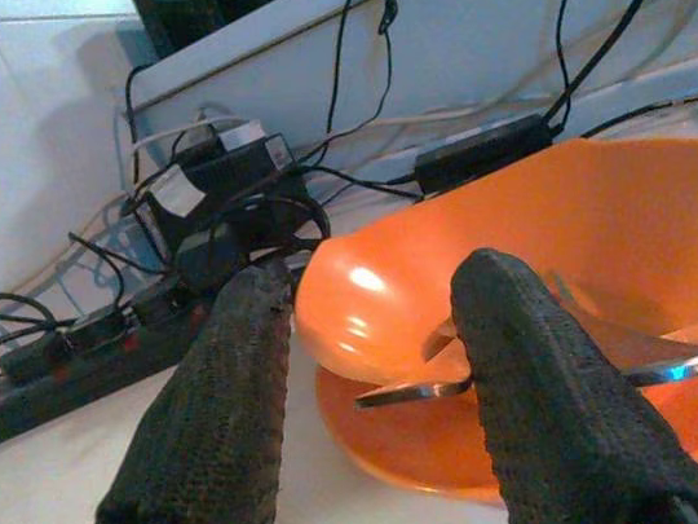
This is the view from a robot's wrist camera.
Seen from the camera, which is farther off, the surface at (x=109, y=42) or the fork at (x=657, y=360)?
The surface at (x=109, y=42)
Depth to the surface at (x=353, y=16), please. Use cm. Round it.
53 centimetres
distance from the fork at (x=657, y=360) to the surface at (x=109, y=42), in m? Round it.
0.77 metres
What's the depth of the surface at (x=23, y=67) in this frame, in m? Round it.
0.57 metres
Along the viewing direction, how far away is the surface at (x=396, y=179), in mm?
559 millimetres
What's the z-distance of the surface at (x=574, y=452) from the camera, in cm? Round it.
6 centimetres
